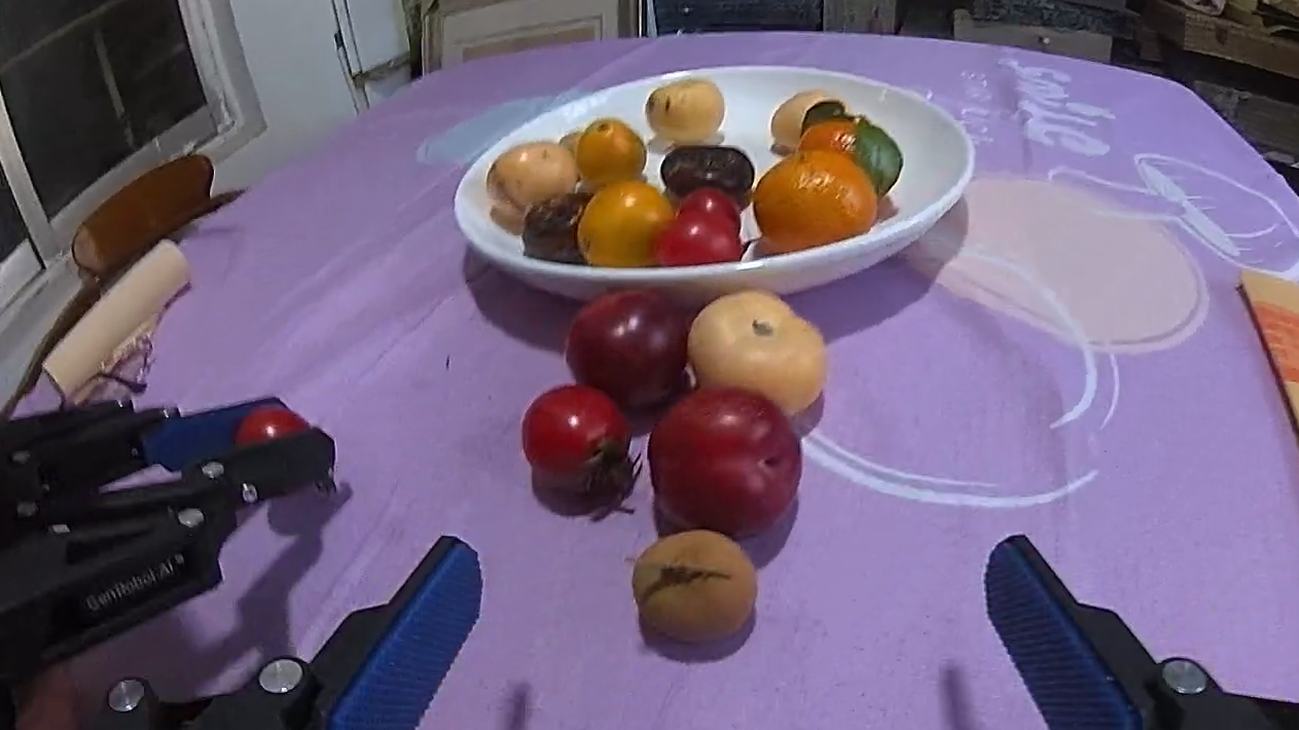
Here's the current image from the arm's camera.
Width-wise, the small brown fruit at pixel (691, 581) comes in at 3 centimetres.
